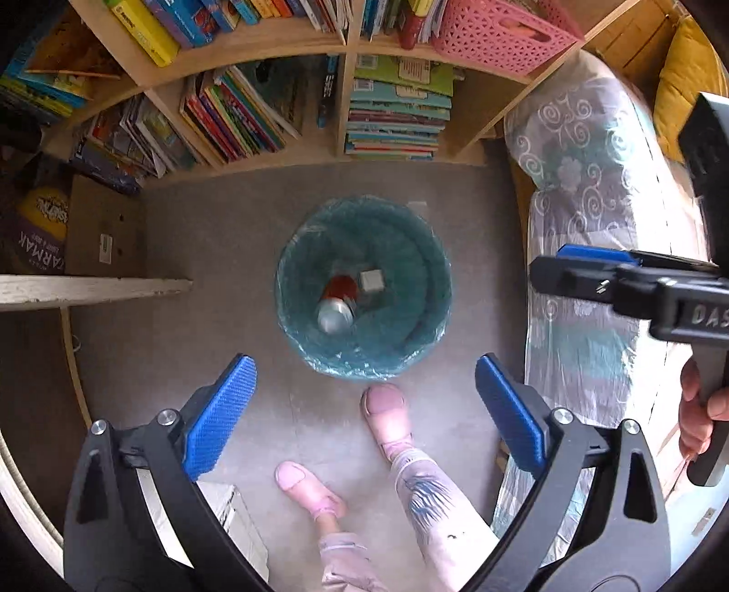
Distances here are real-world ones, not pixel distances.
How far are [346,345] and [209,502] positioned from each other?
0.623 metres

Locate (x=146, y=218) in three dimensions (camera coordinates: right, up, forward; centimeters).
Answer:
(-56.6, 17.3, 54.8)

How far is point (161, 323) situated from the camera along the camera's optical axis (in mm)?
564

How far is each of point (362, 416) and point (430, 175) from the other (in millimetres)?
630

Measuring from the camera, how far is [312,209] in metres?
0.625

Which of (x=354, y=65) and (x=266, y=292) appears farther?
(x=266, y=292)

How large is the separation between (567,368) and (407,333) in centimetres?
33.3

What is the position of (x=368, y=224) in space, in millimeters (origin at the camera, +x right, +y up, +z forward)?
(5, 97, 441)

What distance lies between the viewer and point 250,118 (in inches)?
17.54

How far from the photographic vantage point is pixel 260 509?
1.940 ft

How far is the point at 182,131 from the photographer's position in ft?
1.210

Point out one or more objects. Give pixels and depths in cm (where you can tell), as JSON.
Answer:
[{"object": "yellow cushion", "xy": [684, 68]}, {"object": "pink plastic basket", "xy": [496, 36]}, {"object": "patterned bed cover", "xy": [592, 218], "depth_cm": 34.7}, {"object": "wooden bookshelf", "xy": [346, 91], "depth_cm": 36.1}]

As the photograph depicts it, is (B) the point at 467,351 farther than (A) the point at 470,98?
Yes

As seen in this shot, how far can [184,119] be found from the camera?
349mm

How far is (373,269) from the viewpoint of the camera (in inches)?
23.98

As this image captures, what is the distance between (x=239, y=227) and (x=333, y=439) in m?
0.566

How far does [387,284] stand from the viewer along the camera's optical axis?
59.6 centimetres
